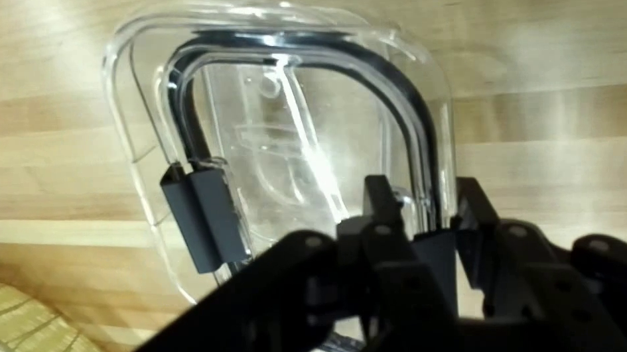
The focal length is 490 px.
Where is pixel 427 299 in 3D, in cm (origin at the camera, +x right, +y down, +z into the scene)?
(2.2, 2.4, 9.3)

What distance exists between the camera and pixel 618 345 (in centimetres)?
7.8

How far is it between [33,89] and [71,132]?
0.110 ft

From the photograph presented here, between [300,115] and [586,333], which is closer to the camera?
[586,333]

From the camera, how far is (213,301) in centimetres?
9.9

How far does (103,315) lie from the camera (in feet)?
1.528

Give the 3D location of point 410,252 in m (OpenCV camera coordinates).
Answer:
(0.023, 0.018, 0.116)

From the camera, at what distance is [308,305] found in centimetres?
11.8

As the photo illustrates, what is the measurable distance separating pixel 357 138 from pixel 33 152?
23.7 cm

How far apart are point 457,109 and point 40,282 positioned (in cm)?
41.7

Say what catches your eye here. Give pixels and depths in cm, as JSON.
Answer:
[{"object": "lid", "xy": [304, 141], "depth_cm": 26.9}]

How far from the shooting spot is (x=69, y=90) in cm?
30.2

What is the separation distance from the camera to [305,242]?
0.118 meters

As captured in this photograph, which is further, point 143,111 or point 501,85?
point 143,111

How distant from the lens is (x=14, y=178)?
1.230ft

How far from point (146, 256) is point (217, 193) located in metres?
0.203

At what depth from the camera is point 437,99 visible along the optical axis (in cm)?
22.7

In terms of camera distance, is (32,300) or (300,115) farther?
(32,300)
